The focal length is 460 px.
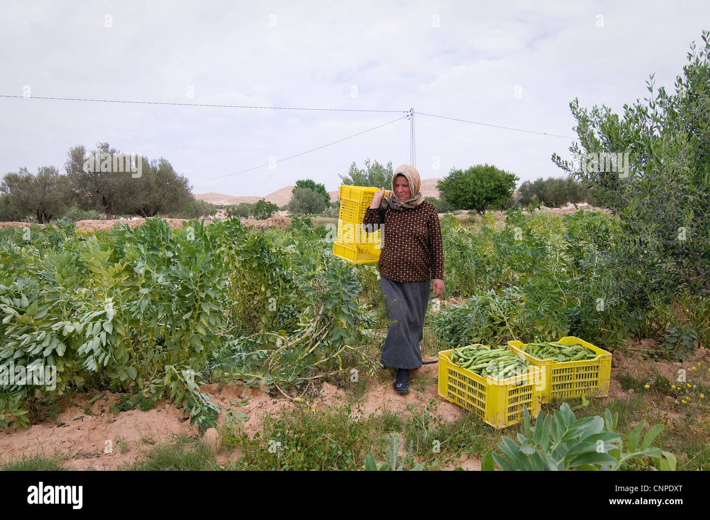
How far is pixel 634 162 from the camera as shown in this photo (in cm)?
365

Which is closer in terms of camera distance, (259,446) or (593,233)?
(259,446)

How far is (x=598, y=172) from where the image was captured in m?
3.91

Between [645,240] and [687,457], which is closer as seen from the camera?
[687,457]

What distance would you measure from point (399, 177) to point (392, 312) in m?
1.14

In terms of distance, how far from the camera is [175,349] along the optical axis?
3.20 metres

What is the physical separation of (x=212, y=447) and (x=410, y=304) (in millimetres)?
1881

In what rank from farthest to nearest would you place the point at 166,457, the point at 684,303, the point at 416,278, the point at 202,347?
the point at 684,303 > the point at 416,278 > the point at 202,347 > the point at 166,457

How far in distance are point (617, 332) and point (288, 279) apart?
10.4 ft

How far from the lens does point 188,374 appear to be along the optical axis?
10.4ft

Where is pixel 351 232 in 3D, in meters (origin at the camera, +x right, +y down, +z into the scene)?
(-0.03, -0.25, 4.20)

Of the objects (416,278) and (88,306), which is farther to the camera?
(416,278)

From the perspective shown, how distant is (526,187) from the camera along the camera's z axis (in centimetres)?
4334

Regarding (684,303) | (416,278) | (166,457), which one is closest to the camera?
(166,457)

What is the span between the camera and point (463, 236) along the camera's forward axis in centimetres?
1086

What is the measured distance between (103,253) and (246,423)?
1.57 meters

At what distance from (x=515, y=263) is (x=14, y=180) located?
31.6 meters

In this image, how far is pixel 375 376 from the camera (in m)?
4.02

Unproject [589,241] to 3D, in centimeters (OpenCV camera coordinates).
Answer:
(255, -20, 496)

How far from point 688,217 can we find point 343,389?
2.98 m

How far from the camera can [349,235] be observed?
423 centimetres

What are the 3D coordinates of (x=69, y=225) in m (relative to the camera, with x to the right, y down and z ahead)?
(-6.53, -0.79, 10.42)

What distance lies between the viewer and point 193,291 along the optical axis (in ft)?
10.2
